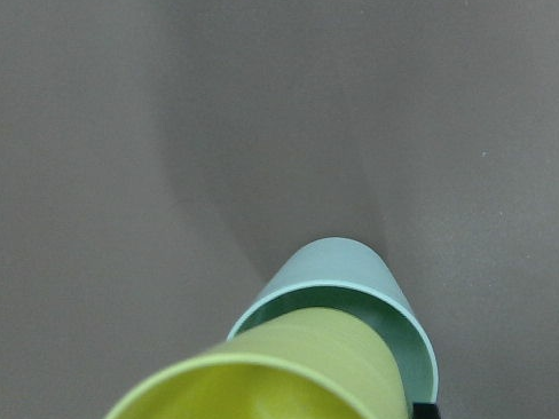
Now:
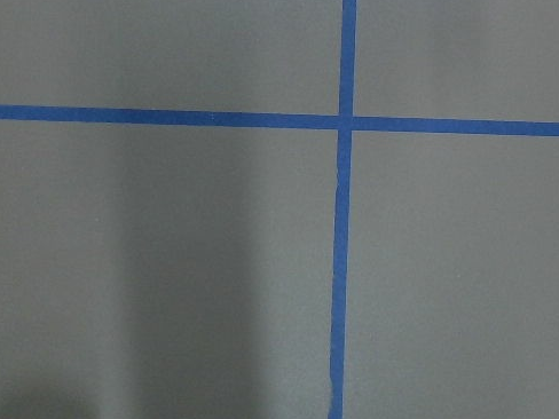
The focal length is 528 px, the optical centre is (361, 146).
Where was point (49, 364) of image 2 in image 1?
[278, 122]
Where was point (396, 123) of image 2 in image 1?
out of view
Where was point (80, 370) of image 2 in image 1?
[321, 119]
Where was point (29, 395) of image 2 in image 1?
[263, 171]
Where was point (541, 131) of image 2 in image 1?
out of view
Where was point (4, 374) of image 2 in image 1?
[222, 152]
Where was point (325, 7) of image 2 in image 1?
out of view
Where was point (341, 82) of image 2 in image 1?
out of view
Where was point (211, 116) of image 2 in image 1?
out of view
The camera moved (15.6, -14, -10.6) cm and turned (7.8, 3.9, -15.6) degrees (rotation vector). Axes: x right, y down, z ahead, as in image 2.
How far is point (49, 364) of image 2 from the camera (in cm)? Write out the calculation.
In image 1: (278, 122)
Lens distortion: small
With the camera's turn undone = (278, 122) rotated by (-7.8, -3.9, 15.6) degrees = (241, 167)
Shift in y = 167 − 364 = -197 px
Pixels from centre = 167 − 146 = 21 px
Depth = (focal length × move down − pixels from centre × move ahead) ÷ shift = (528 × (-14) − 21 × (-10.6)) ÷ (-197) = (-7392 − (-222.6)) ÷ (-197) = -7169.4 ÷ (-197) = 36.4 cm
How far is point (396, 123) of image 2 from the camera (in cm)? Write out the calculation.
In image 1: out of view, so can't triangulate
Depth ≈ 37.5 cm
